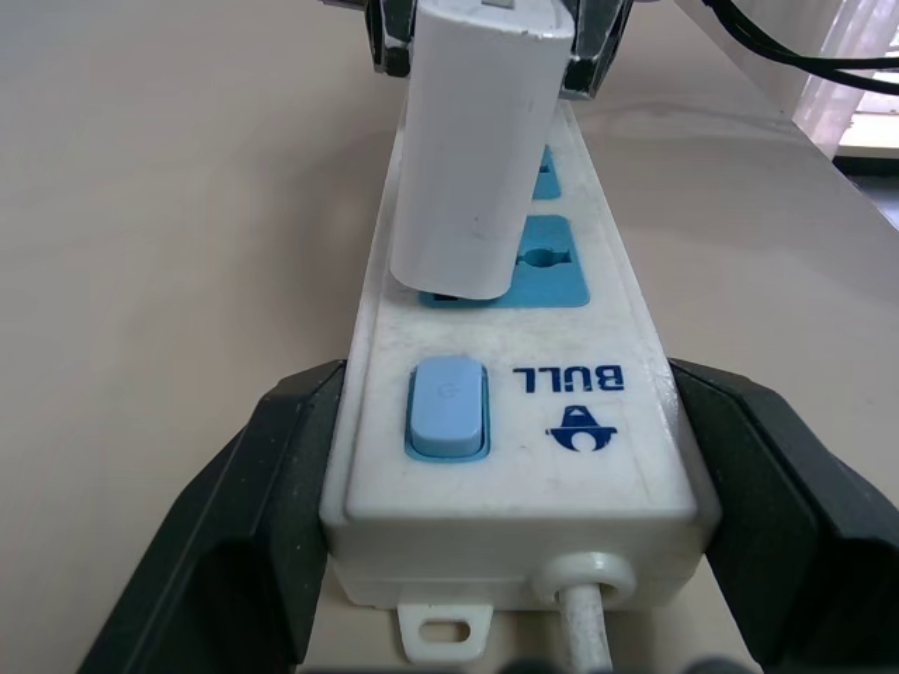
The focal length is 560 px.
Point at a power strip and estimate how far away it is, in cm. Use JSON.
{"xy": [587, 490], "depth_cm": 7.8}
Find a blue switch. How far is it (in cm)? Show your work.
Position in the image: (447, 396)
Edge pixels: (409, 408), (486, 408)
Span in the image = 486 − 409 = 77 px
Physical span ≈ 1.2 cm
Depth = focal length × physical span / span in the image = 560 × 1.2 / 77 = 8.7 cm
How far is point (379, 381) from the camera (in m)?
0.094
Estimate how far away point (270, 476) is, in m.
0.068
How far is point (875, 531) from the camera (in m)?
0.059
